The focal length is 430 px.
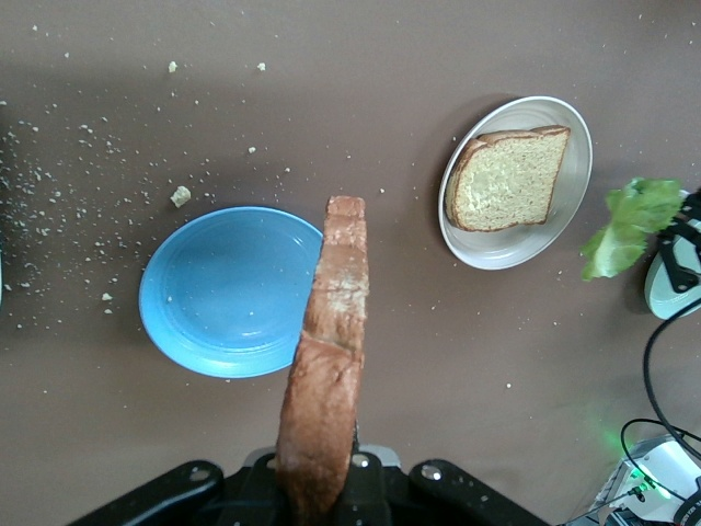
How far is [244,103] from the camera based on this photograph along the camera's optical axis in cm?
35.4

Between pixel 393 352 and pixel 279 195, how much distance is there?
265 mm

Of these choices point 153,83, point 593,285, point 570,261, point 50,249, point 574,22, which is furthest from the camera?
point 593,285

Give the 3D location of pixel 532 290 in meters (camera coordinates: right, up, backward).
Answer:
(0.248, -0.032, -0.588)

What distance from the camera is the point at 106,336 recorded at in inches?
16.20

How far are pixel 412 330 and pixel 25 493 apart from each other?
0.477 metres

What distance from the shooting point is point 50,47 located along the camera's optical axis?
0.970ft

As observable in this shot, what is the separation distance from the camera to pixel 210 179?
0.374m

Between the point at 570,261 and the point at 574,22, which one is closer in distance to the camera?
the point at 574,22

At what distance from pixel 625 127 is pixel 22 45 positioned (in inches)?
23.30

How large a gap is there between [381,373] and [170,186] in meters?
0.350

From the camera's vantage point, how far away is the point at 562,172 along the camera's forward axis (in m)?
0.485

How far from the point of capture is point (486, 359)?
24.70 inches

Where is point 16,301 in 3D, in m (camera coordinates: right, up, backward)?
(-0.296, -0.030, -0.369)

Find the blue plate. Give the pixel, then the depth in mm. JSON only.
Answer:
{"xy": [218, 289], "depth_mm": 423}

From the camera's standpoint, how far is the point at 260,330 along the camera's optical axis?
46.2cm

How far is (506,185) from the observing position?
0.457 m

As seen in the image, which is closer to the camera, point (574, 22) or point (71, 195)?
point (71, 195)
